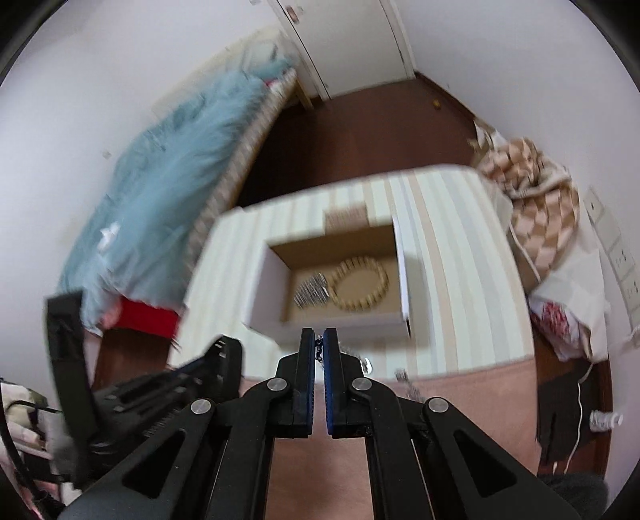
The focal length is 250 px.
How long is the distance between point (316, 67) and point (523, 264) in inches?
87.43

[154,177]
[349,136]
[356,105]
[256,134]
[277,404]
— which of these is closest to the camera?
[277,404]

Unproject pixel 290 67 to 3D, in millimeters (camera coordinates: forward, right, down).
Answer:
(1411, -215, -1586)

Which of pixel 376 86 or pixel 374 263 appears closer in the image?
pixel 374 263

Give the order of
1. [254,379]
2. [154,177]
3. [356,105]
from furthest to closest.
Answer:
[356,105], [154,177], [254,379]

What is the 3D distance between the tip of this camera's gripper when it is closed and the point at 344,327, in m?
0.117

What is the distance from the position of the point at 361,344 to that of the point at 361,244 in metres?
0.126

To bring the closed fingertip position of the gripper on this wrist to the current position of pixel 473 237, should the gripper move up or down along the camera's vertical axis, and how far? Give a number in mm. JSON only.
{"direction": "up", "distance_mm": 84}

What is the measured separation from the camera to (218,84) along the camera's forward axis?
1293mm

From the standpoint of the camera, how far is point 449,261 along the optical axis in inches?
11.36

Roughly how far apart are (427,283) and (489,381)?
0.144m

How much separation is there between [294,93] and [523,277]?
89.78 inches

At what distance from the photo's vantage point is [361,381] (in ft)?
0.253

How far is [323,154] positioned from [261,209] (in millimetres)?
1049

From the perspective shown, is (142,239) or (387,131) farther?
(387,131)

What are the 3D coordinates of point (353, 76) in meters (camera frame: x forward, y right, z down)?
(1.713, 0.315, -1.787)

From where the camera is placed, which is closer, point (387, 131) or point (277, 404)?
point (277, 404)

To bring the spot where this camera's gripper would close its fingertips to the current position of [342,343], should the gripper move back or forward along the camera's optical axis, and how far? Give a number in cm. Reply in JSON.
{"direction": "forward", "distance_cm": 16.5}

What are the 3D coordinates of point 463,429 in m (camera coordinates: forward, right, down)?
(0.049, 0.040, 0.043)

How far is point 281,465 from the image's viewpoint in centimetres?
23.3

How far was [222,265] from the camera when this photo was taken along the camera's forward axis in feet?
1.521

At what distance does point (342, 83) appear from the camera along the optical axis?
1790mm

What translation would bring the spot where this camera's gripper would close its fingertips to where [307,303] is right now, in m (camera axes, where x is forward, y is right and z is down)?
(0.211, -0.017, 0.007)

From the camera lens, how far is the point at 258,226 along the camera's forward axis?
0.479 m

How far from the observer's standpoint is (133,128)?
66.54 inches

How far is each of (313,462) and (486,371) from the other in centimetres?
22.0

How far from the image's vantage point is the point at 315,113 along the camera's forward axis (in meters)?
1.823
